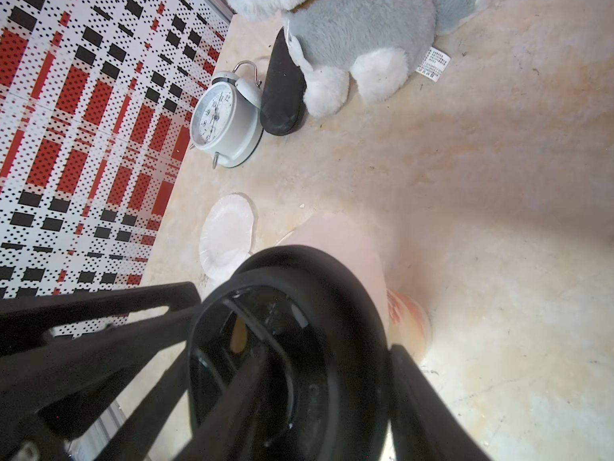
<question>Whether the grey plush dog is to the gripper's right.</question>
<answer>yes</answer>
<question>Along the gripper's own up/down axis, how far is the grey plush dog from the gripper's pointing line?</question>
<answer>4.8 in up</answer>
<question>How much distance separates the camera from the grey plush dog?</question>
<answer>9.7 in</answer>
